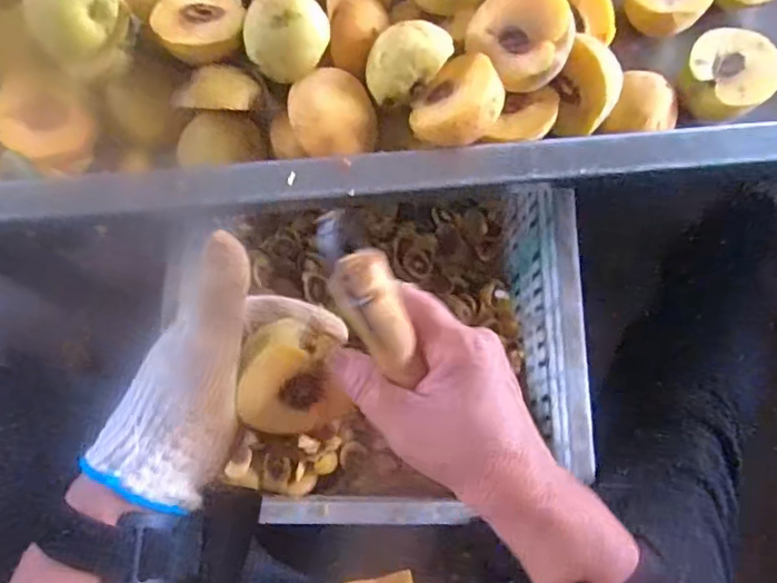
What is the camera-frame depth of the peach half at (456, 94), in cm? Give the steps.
Edge pixels: (411, 103), (504, 103)
Physical size across the line of sight ~ 5.5 cm
Size in pixels = 504 - 411 = 93 px
Focal length ~ 630 px
Distance = focal length * physical size / size in pixels = 630 * 5.5 / 93 = 37.3 cm
